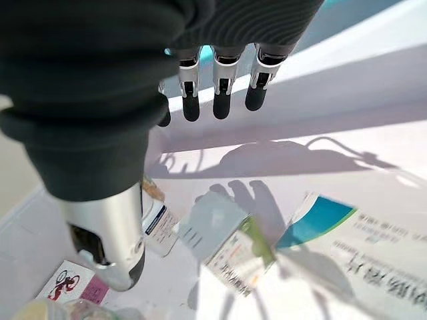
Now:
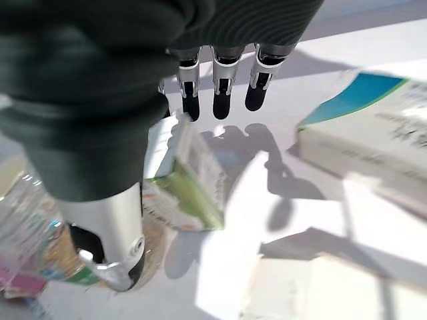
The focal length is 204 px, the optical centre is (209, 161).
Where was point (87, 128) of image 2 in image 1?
on the gripper
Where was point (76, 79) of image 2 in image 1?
on the gripper
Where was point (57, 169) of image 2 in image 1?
on the gripper
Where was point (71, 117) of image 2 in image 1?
on the gripper
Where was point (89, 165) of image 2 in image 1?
on the gripper
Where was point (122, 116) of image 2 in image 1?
on the gripper
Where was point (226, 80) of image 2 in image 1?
on the gripper
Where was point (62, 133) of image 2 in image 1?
on the gripper
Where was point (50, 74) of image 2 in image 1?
on the gripper
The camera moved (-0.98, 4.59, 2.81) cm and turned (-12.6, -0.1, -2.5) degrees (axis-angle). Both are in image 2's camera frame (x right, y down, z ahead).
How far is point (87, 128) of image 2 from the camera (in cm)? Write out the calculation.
Match in image 1: it moves with the camera, so can't triangulate
Depth ≈ 3.7 cm
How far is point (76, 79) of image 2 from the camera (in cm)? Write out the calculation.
Match in image 1: it moves with the camera, so can't triangulate
Depth ≈ 3.3 cm
